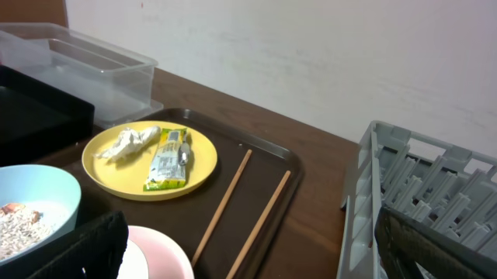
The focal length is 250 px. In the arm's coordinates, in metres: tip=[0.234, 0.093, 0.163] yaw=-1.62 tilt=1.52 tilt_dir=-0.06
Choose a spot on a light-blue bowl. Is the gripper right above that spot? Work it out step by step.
Light-blue bowl: pixel (40, 186)
Where the gripper would land: below the image
Offset right in the image ≈ -0.204 m
Offset up in the image ≈ 0.145 m
Image right, in the arm's axes = (cos(yaw), sin(yaw)) = (cos(-1.62), sin(-1.62)) = (-0.049, -0.999)
Image up, in the arm's axes = (-sin(yaw), cos(yaw)) = (0.999, -0.049)
Move = offset right × image right + offset up × image up = -0.204 × (-0.049, -0.999) + 0.145 × (0.999, -0.049) = (0.155, 0.197) m
Goal = tip + move = (0.234, 0.093) + (0.155, 0.197) = (0.389, 0.290) m
Length of the move = √(0.155² + 0.197²) = 0.251 m
Lined up (within 0.02 m)? 0.251 ≥ 0.02, so no
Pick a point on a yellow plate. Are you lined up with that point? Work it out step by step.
Yellow plate: pixel (119, 177)
Where the gripper would land: below the image
Offset right in the image ≈ -0.147 m
Offset up in the image ≈ 0.205 m
Image right, in the arm's axes = (cos(yaw), sin(yaw)) = (cos(-1.62), sin(-1.62)) = (-0.049, -0.999)
Image up, in the arm's axes = (-sin(yaw), cos(yaw)) = (0.999, -0.049)
Move = offset right × image right + offset up × image up = -0.147 × (-0.049, -0.999) + 0.205 × (0.999, -0.049) = (0.212, 0.137) m
Goal = tip + move = (0.234, 0.093) + (0.212, 0.137) = (0.446, 0.230) m
Length of the move = √(0.212² + 0.137²) = 0.252 m
Lined up (within 0.02 m)? 0.252 ≥ 0.02, so no
